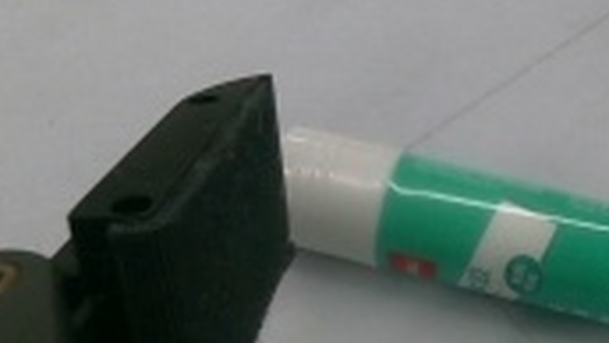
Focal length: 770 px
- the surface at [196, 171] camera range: 89 mm.
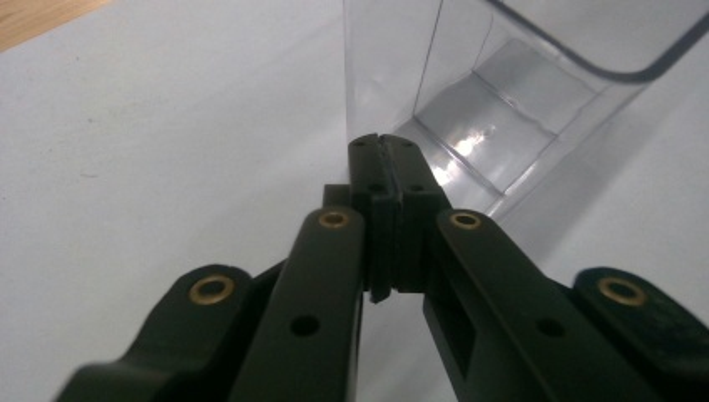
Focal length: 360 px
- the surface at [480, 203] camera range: 149 mm.
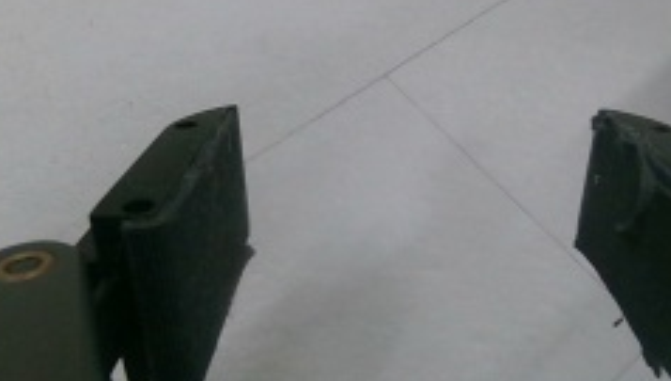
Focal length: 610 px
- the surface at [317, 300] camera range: 133 mm.
